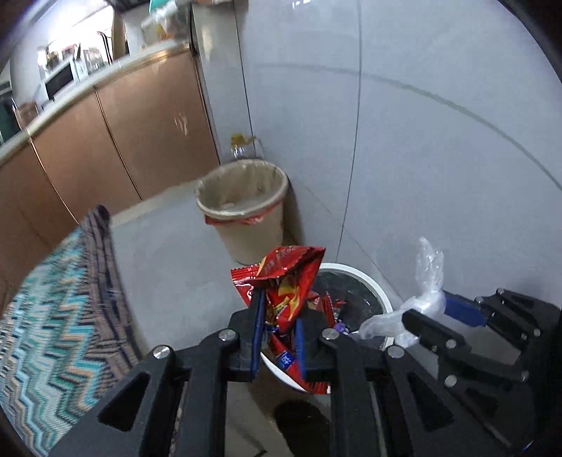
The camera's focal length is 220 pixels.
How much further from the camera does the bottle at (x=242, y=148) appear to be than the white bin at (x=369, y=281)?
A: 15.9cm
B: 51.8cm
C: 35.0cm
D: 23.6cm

C

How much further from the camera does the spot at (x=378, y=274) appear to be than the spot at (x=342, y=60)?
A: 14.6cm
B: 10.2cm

A

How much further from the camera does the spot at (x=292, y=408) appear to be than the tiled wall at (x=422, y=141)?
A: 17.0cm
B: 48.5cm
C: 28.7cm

A

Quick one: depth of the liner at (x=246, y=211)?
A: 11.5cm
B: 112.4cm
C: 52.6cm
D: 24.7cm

C

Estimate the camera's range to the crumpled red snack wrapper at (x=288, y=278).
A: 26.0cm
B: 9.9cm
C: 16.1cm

B

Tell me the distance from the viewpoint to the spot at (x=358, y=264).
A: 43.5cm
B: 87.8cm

A

